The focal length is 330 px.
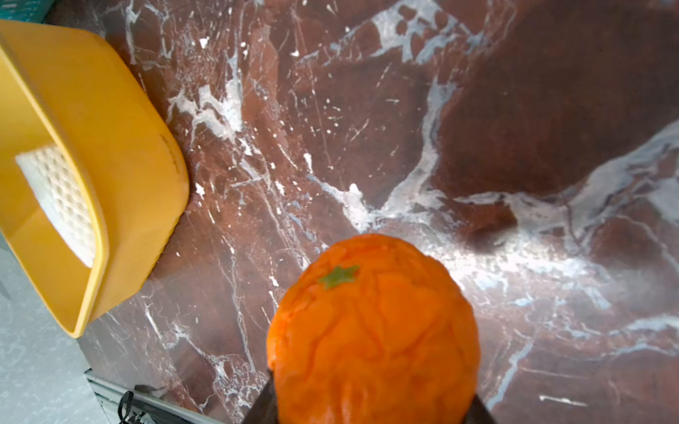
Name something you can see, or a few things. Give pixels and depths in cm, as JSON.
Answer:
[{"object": "bare orange", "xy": [373, 338], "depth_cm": 7.2}]

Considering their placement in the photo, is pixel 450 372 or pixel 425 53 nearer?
pixel 450 372

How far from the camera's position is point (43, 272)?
0.35 metres

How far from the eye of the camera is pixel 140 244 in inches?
9.35

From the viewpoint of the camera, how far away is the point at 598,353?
122 millimetres

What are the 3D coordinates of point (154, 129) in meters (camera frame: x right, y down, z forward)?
(-0.118, -0.050, 0.221)

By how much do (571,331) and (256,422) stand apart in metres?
0.12

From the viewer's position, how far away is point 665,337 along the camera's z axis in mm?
107

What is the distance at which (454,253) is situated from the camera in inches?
5.63

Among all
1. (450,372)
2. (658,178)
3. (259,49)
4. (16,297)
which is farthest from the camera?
(16,297)

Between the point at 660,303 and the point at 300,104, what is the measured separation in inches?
6.35

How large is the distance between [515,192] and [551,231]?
1.8 centimetres

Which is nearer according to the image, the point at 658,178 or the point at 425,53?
the point at 658,178

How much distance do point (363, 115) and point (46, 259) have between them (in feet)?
1.22

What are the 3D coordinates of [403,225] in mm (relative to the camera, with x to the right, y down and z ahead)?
(30, 5, 153)

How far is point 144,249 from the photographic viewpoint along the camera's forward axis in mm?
250

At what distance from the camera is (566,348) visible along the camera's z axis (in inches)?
5.05

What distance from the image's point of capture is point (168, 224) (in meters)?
0.25
